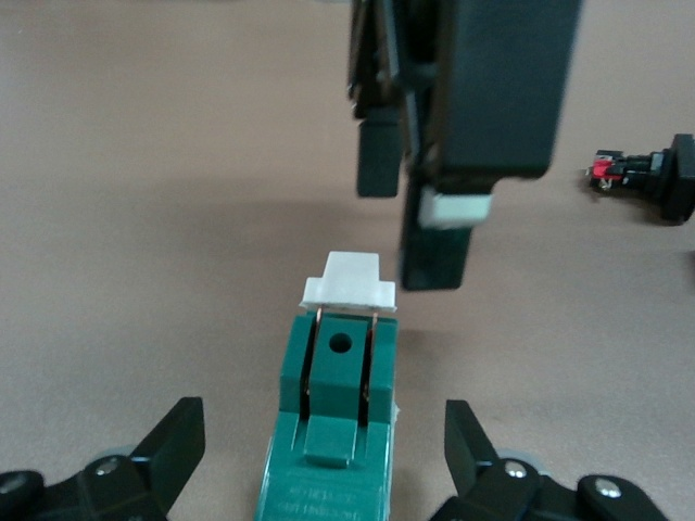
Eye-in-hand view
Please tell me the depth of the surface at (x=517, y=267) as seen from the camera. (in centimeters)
approx. 24.3 cm

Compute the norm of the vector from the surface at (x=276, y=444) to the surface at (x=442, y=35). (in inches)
approx. 5.4 in

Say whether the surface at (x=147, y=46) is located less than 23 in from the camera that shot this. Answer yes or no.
yes

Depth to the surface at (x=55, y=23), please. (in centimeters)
approx. 50.7 cm

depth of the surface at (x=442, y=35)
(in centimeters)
approx. 10.1 cm

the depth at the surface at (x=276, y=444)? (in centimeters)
approx. 15.0 cm

